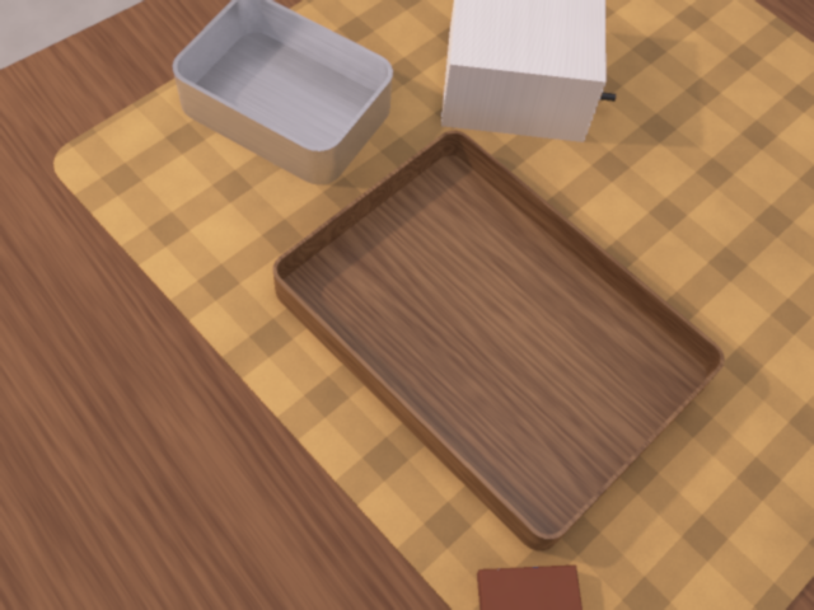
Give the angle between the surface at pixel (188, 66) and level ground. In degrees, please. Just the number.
90
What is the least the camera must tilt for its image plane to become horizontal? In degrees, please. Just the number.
28
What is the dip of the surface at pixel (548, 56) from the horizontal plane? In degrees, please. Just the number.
0
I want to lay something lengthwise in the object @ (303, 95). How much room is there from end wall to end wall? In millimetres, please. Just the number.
95
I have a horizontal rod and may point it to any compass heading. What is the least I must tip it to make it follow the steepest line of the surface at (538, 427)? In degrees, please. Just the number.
0
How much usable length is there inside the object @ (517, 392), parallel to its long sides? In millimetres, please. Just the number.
177
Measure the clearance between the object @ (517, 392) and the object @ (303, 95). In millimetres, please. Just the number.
26
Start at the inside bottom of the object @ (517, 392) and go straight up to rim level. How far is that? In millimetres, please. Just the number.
19
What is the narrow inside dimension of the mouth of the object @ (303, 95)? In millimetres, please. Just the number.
67
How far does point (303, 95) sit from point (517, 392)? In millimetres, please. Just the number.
203
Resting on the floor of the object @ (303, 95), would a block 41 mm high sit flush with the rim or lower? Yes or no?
No.
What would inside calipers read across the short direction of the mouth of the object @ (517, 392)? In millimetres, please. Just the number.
124
